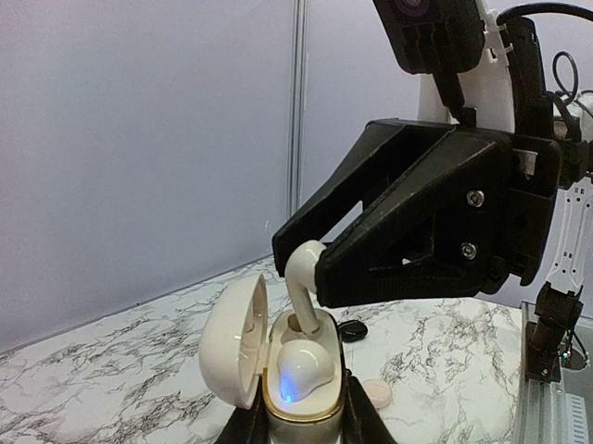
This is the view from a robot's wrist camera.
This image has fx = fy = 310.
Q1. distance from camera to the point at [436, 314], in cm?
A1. approximately 60.5 centimeters

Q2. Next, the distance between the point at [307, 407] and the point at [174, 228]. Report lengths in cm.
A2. approximately 68.2 centimeters

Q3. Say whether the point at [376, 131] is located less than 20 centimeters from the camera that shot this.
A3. yes

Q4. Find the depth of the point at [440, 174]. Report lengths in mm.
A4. approximately 90 millimeters

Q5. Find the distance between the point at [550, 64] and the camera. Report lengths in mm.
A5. approximately 485 millimeters

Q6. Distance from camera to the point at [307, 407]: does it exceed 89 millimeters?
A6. no

